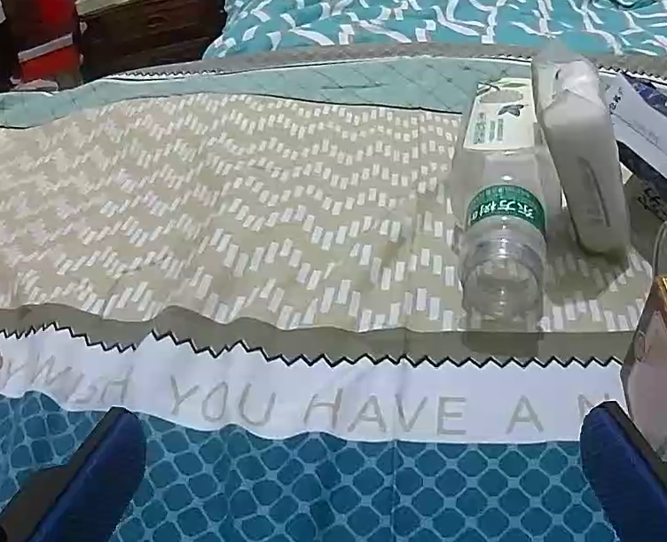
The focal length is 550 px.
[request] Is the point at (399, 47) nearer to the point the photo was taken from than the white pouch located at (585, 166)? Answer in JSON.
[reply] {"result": false}
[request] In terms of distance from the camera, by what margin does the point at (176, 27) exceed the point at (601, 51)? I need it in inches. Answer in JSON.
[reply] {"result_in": 42.7}
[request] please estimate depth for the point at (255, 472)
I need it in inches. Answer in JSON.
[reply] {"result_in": 7.9}
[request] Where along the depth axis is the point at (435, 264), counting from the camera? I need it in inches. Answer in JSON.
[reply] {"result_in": 11.5}
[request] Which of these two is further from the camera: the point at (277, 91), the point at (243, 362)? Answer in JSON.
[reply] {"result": "point at (277, 91)"}
